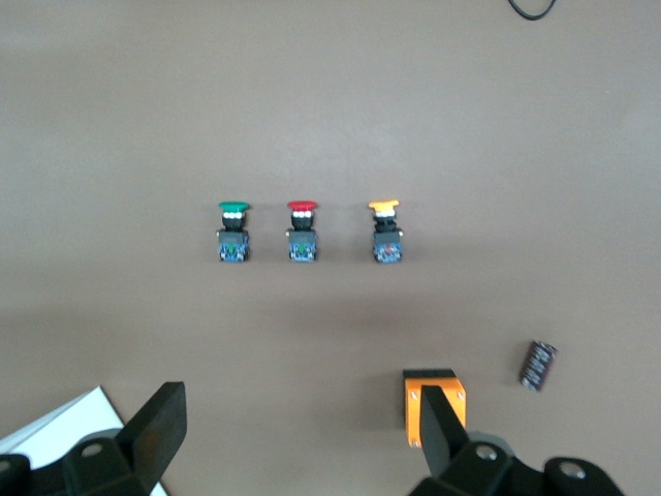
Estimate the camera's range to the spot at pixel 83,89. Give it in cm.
53.4
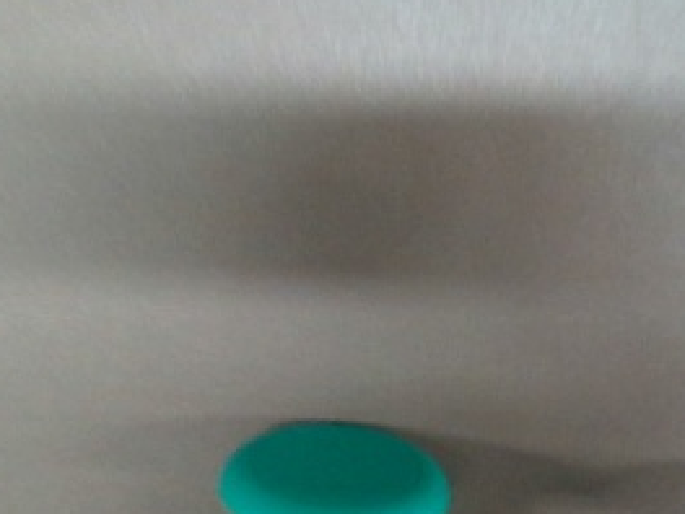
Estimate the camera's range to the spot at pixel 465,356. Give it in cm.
18.2
